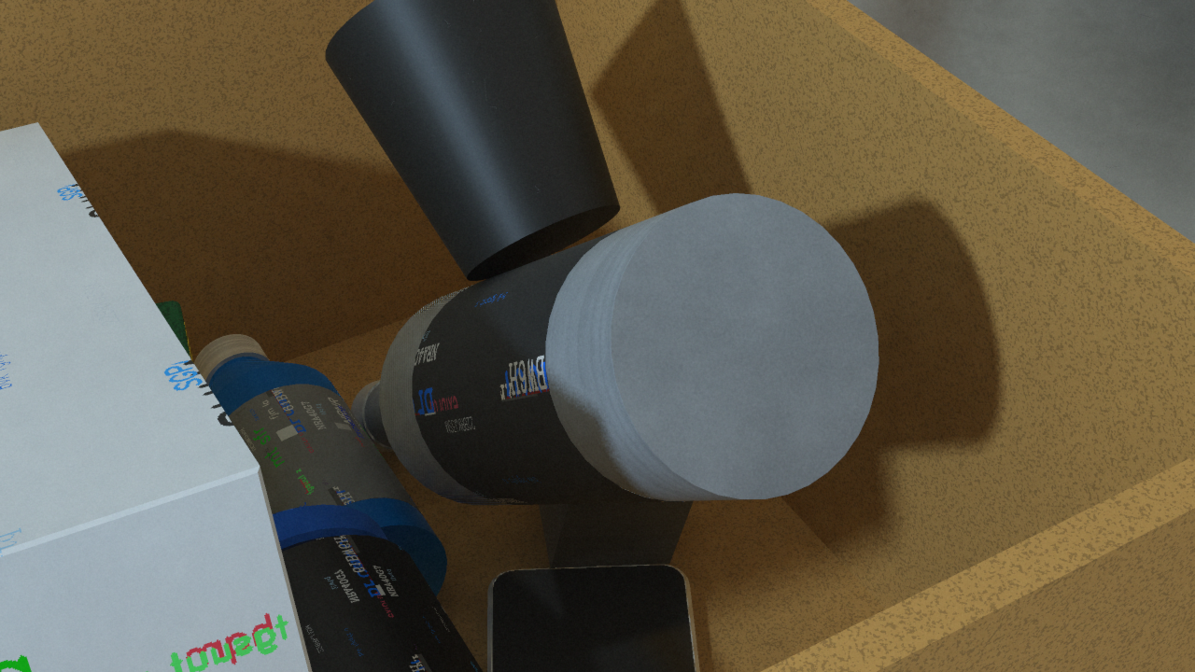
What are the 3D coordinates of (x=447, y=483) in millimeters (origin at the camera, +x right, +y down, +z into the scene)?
(-49, 48, 531)

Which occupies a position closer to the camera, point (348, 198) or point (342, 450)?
point (342, 450)

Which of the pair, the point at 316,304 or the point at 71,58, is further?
the point at 316,304

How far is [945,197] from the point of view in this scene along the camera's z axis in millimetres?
488

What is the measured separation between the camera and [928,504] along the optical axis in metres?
0.56

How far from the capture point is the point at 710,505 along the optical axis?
64.7 cm

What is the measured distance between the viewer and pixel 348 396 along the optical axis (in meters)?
0.70

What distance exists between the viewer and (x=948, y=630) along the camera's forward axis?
324mm

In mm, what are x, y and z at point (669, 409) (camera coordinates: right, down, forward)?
(17, 18, 388)

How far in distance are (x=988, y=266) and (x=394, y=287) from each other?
1.041 feet

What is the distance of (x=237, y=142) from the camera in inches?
25.06

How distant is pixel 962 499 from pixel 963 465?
0.01 m

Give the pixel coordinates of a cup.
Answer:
[480, 123]

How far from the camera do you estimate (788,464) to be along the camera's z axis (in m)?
0.40

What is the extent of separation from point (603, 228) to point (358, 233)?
4.21 inches

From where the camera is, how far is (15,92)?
577 millimetres

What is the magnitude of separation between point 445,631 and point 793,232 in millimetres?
177

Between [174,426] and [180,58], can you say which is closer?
[174,426]
